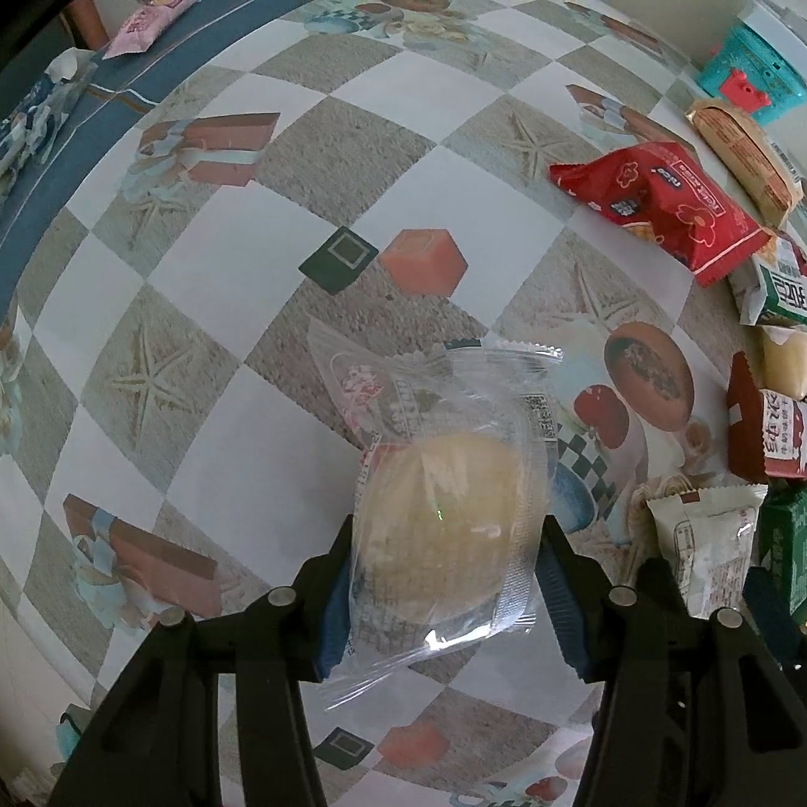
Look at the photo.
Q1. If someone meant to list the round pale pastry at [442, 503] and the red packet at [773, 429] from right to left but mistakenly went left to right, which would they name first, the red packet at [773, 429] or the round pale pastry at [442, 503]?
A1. The round pale pastry.

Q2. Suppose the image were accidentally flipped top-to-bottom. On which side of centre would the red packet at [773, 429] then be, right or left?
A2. Right.

